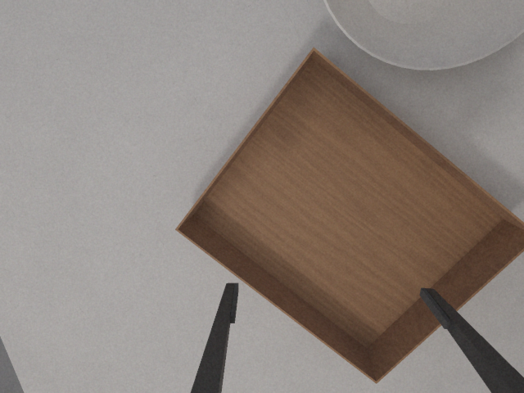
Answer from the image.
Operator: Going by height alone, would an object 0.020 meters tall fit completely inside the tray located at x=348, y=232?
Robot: Yep
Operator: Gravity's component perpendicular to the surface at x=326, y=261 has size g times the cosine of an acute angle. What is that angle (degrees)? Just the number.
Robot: 0
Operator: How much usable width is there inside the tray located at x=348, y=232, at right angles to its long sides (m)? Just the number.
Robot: 0.159
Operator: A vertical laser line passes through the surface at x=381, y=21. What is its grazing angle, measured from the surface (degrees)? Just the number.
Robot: 46
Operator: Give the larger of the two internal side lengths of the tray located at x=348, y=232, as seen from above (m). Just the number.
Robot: 0.198
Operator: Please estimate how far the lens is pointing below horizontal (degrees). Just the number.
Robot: 76
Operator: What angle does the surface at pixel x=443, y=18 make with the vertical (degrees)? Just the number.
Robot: 46
